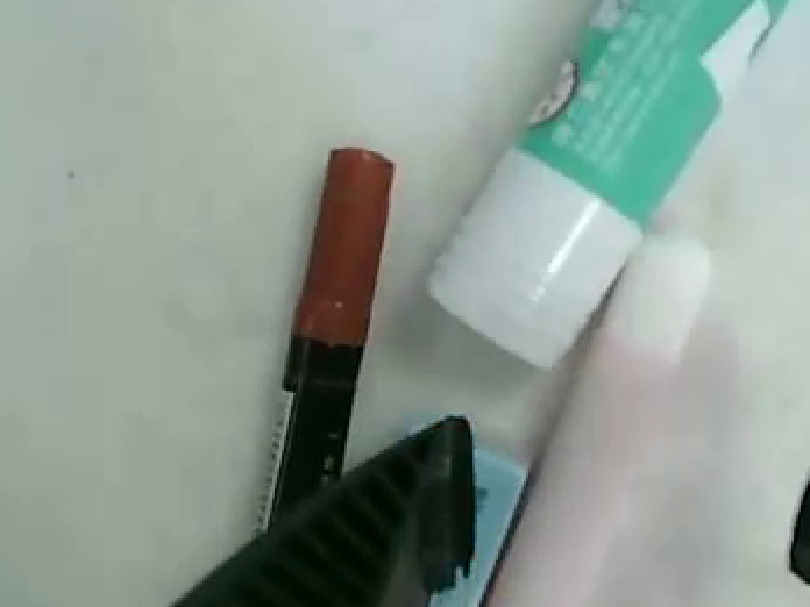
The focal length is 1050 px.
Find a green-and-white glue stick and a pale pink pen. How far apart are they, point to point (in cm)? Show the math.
Green-and-white glue stick: at (666, 59), depth ≈ 13.9 cm
Pale pink pen: at (583, 501), depth ≈ 14.9 cm
Difference across the image ≈ 6.1 cm
Depth difference = 14.9 − 13.9 = 1.0 cm
Straight-line distance = √(difference across the image² + depth difference²) = √(6.1² + 1.0²) = 6.2 cm
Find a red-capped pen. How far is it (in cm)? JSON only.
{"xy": [329, 303], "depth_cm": 15.2}
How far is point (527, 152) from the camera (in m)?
0.143
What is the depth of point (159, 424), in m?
0.161
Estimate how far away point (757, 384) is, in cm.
15.2
